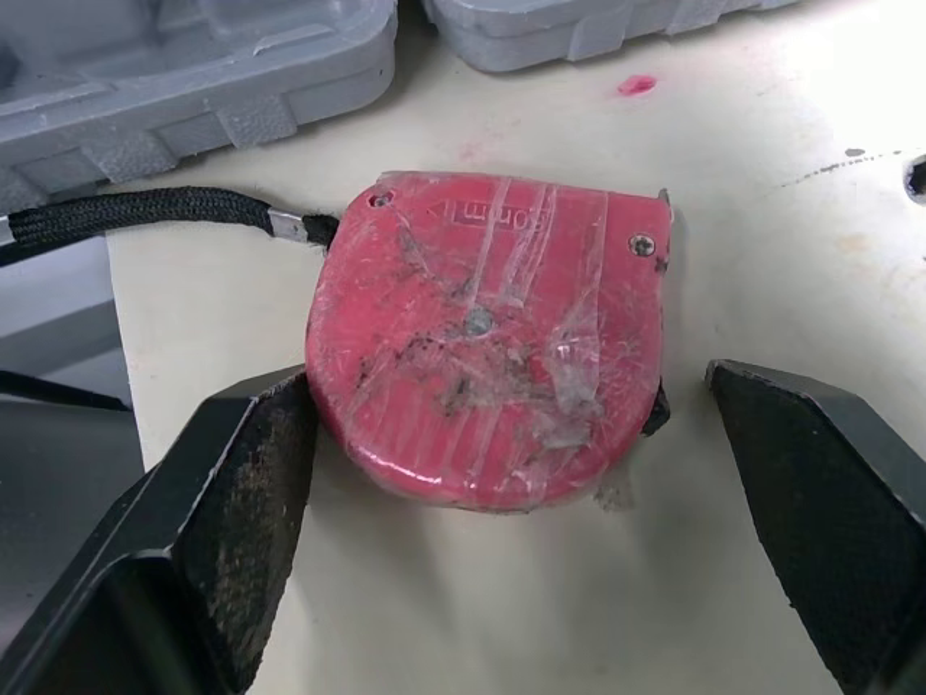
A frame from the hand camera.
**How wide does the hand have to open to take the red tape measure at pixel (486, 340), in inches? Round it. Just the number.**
2

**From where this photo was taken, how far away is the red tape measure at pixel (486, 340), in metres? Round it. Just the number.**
0.09

